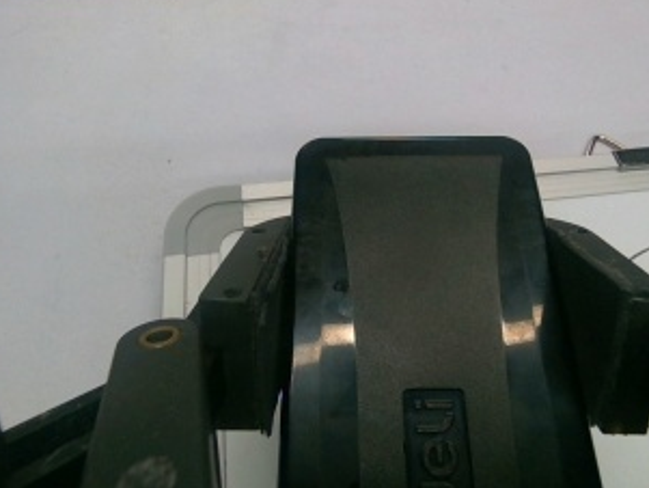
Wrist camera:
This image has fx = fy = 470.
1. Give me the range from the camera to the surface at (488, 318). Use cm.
7.7 cm
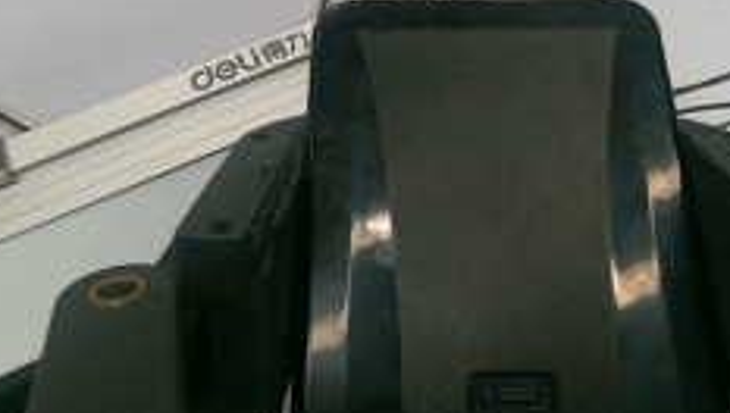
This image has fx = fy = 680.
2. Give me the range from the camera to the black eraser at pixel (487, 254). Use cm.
7.7 cm
